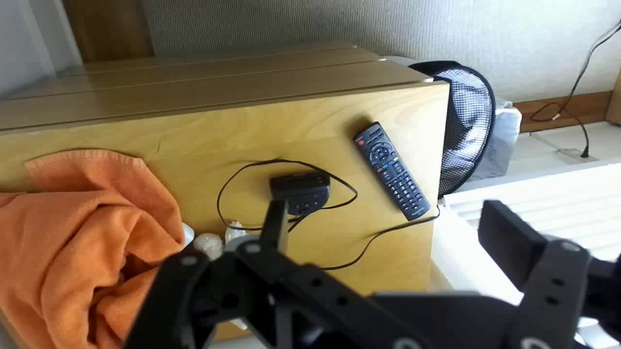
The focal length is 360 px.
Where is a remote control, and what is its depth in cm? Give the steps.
Position in the image: (376, 147)
Edge pixels: (380, 180), (404, 164)
Apparent size = sqrt((404 - 380)^2 + (180 - 164)^2) = 29 px
Physical size ≈ 4.9 cm
Depth = focal length * physical size / apparent size = 360 * 4.9 / 29 = 60.8 cm
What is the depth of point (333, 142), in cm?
58.5
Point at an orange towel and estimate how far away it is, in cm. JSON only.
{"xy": [89, 234], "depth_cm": 48.0}
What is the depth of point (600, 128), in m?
1.49
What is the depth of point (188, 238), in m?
0.59
